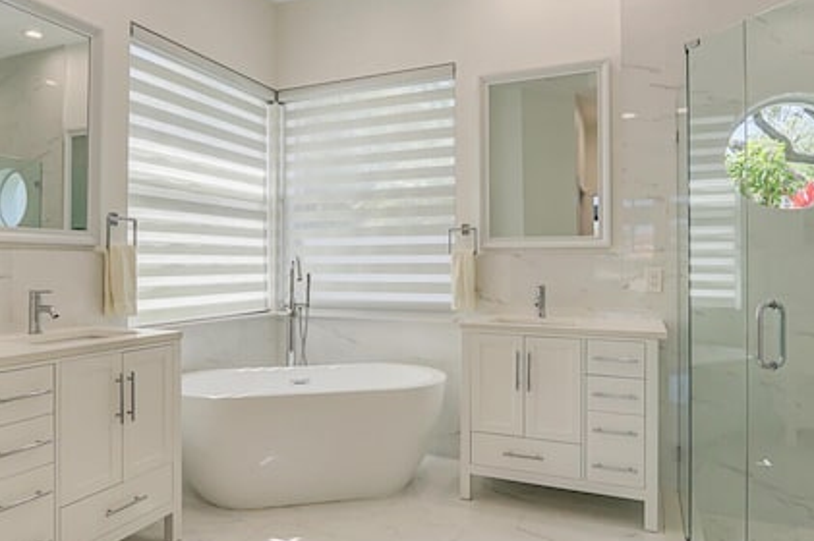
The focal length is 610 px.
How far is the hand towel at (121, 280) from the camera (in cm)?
279.5
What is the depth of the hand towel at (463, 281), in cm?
350.4
